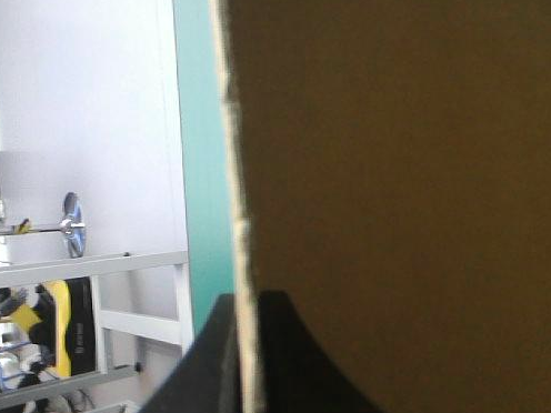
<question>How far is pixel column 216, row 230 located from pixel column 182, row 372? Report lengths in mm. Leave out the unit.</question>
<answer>461</answer>
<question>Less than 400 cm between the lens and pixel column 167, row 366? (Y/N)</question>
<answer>Y</answer>
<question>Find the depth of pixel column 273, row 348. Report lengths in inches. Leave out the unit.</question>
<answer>3.6</answer>
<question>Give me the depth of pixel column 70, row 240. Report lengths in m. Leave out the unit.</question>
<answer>3.188</answer>
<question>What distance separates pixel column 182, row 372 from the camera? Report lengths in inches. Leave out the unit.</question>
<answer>3.3</answer>
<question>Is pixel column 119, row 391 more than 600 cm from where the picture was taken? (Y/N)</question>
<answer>N</answer>
